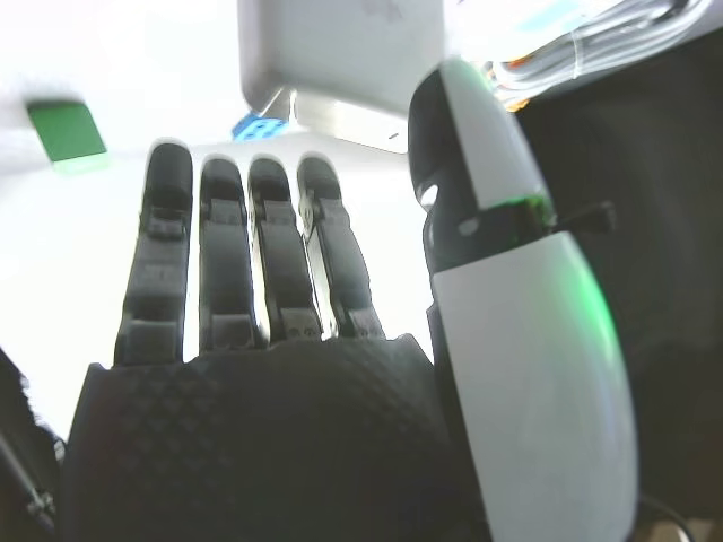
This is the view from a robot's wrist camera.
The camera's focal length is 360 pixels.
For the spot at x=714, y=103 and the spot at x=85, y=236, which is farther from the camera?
The spot at x=714, y=103.
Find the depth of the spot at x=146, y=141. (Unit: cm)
Around 25.6 cm.
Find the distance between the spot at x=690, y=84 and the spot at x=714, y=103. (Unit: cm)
Around 4.7 cm.
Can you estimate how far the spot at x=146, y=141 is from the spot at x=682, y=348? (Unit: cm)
Around 83.2 cm.
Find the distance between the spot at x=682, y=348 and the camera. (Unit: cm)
Around 60.7 cm.
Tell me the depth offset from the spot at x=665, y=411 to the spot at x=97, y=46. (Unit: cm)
Around -46.6 cm.
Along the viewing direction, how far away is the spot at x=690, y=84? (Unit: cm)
Around 52.8 cm.
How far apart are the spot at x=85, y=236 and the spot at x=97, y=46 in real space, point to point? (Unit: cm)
Around 15.1 cm.
